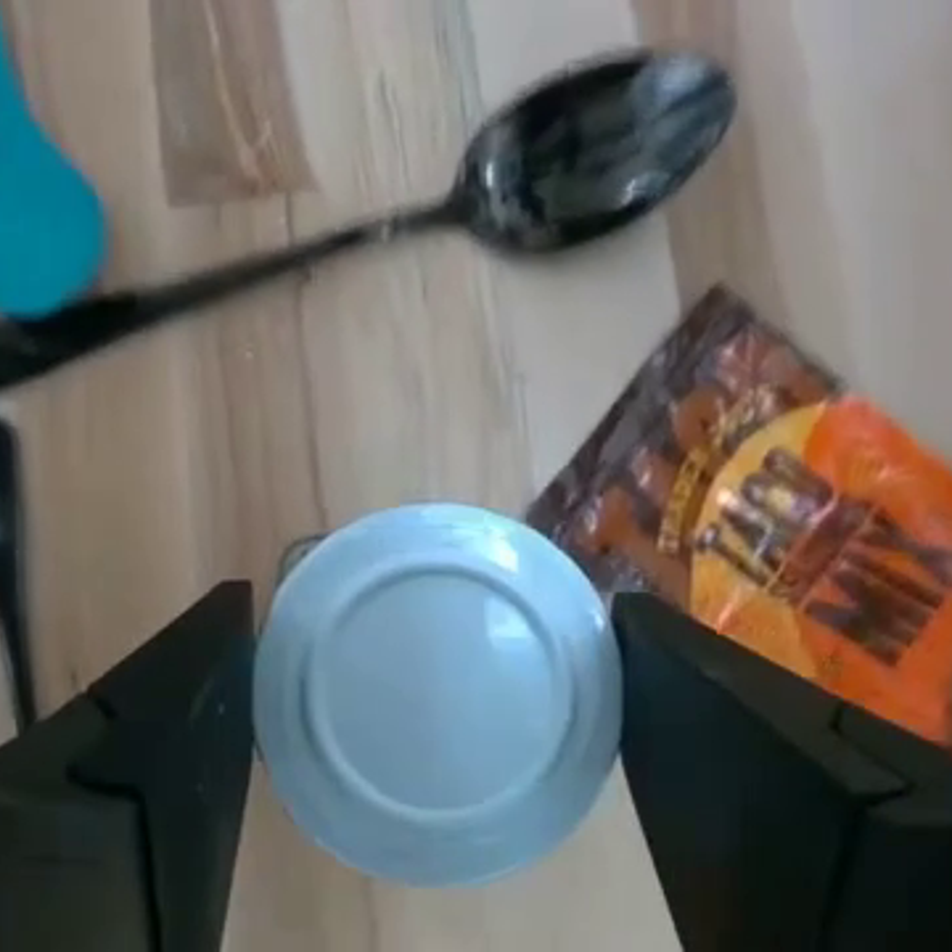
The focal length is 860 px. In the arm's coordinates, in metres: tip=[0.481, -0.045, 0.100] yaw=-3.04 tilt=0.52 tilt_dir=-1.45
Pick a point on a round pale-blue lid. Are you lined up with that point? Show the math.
Round pale-blue lid: pixel (432, 694)
Where the gripper would land: (442, 629)
Gap right in the picture ≈ -0.003 m
Gap up in the picture ≈ -0.008 m
Picture right, in the arm's axes = (cos(yaw), sin(yaw)) = (cos(-3.04), sin(-3.04)) = (-0.995, -0.101)
Picture up, in the arm's axes = (-sin(yaw), cos(yaw)) = (0.101, -0.995)
Move = gap right × picture right + gap up × picture up = -0.003 × (-0.995, -0.101) + (-0.008) × (0.101, -0.995) = (0.002, 0.008) m
Target = tip + move = (0.481, -0.045) + (0.002, 0.008) = (0.483, -0.037) m
Length of the move = √(0.002² + 0.008²) = 0.008 m
Lined up (within 0.02 m)? 0.008 < 0.02, so yes
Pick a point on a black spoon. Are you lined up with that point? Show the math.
Black spoon: pixel (387, 226)
Where the gripper would land: (442, 629)
Gap right in the picture ≈ -0.005 m
Gap up in the picture ≈ 0.104 m
Picture right, in the arm's axes = (cos(yaw), sin(yaw)) = (cos(-3.04), sin(-3.04)) = (-0.995, -0.101)
Picture up, in the arm's axes = (-sin(yaw), cos(yaw)) = (0.101, -0.995)
Move = gap right × picture right + gap up × picture up = -0.005 × (-0.995, -0.101) + 0.104 × (0.101, -0.995) = (0.015, -0.103) m
Target = tip + move = (0.481, -0.045) + (0.015, -0.103) = (0.496, -0.148) m
Length of the move = √(0.015² + (-0.103)²) = 0.104 m
Lined up (within 0.02 m)? 0.104 ≥ 0.02, so no
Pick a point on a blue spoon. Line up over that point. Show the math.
Blue spoon: pixel (30, 197)
Where the gripper would land: (442, 629)
Gap right in the picture ≈ -0.099 m
Gap up in the picture ≈ 0.111 m
Picture right, in the arm's axes = (cos(yaw), sin(yaw)) = (cos(-3.04), sin(-3.04)) = (-0.995, -0.101)
Picture up, in the arm's axes = (-sin(yaw), cos(yaw)) = (0.101, -0.995)
Move = gap right × picture right + gap up × picture up = -0.099 × (-0.995, -0.101) + 0.111 × (0.101, -0.995) = (0.110, -0.100) m
Target = tip + move = (0.481, -0.045) + (0.110, -0.100) = (0.591, -0.145) m
Length of the move = √(0.110² + (-0.100)²) = 0.149 m
Lined up before the move (within 0.02 m)? 0.149 ≥ 0.02, so no
